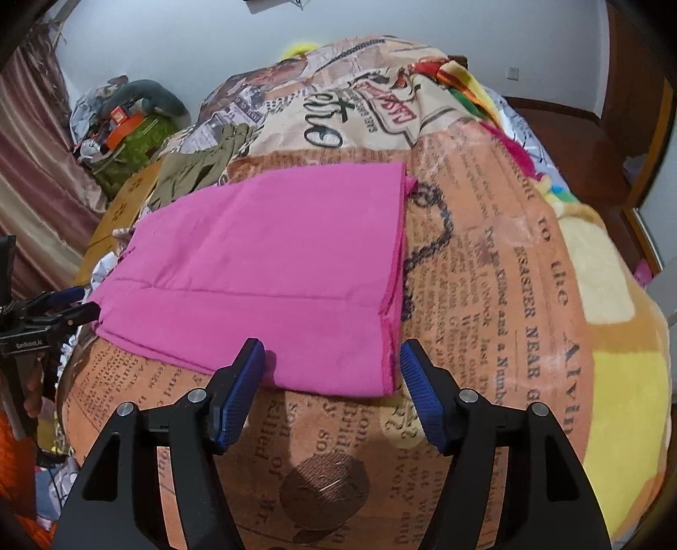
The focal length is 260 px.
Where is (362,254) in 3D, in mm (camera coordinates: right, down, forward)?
(20, -17, 168)

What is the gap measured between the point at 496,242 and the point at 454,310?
0.079 meters

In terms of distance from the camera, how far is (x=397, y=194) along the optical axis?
8.78 inches

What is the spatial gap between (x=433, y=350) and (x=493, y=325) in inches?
1.95

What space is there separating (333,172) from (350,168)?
20 millimetres

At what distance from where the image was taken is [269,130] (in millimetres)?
354

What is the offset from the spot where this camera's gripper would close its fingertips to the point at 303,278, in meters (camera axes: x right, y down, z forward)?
(-0.018, -0.038, 0.029)

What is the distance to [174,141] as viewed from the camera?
0.880 meters

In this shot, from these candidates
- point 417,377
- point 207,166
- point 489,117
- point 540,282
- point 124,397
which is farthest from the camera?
point 207,166

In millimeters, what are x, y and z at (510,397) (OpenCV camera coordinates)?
(114, 75, 126)

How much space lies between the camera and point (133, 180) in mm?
749

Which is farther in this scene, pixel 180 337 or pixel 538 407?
pixel 180 337

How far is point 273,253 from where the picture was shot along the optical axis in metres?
0.177

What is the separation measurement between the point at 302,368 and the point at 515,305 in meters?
0.152

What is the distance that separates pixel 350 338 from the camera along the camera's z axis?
0.124m

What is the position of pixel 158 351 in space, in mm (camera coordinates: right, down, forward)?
(-106, 43, 130)

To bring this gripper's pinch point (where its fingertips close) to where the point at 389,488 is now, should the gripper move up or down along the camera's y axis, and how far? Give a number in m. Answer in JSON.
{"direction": "down", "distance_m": 0.057}

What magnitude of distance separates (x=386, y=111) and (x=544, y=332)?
0.367 meters

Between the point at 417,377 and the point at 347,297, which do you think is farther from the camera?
the point at 347,297

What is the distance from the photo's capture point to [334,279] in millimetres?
155

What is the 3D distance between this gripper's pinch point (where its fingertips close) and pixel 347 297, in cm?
3.2

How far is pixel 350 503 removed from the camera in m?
0.082

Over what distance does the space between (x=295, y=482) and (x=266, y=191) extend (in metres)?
0.231

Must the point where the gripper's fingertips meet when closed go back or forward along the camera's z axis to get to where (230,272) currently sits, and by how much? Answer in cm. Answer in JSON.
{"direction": "forward", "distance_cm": 3.9}

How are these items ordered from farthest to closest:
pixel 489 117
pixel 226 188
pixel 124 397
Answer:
pixel 489 117
pixel 226 188
pixel 124 397

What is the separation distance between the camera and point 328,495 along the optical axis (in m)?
0.083

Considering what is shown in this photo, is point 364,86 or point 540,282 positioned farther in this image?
point 364,86
